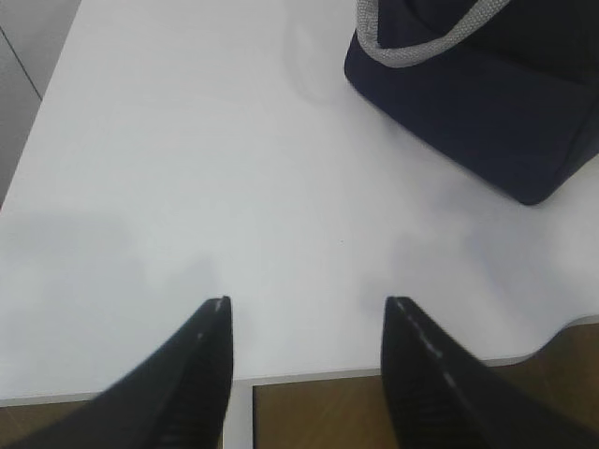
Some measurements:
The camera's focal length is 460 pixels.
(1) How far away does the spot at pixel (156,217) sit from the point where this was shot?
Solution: around 14.4 in
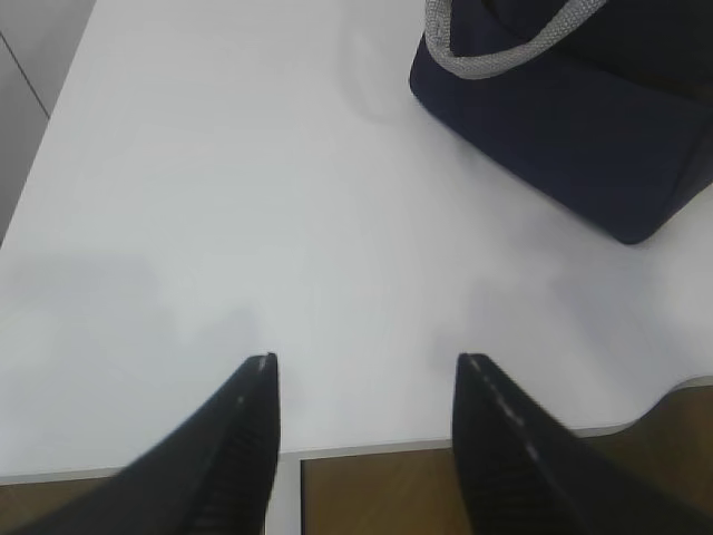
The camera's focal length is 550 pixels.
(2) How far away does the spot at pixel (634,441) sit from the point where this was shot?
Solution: around 12.0 in
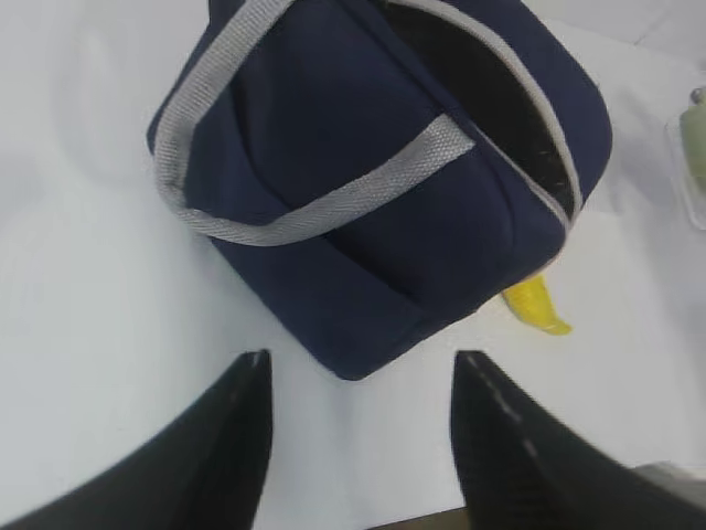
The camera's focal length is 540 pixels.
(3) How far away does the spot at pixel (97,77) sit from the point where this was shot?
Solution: around 15.0 in
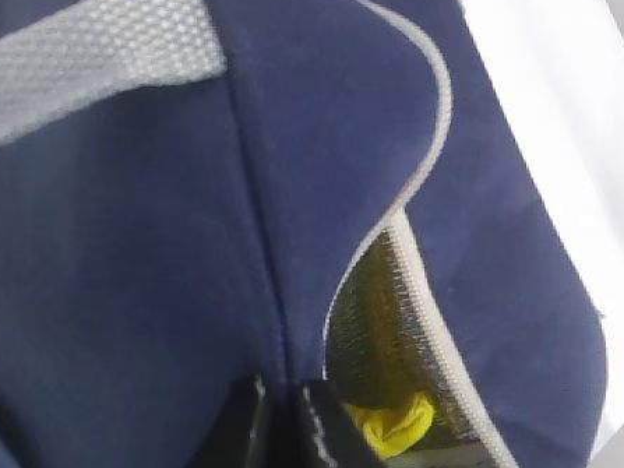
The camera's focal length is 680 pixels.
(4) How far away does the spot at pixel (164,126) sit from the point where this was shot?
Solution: around 4.4 in
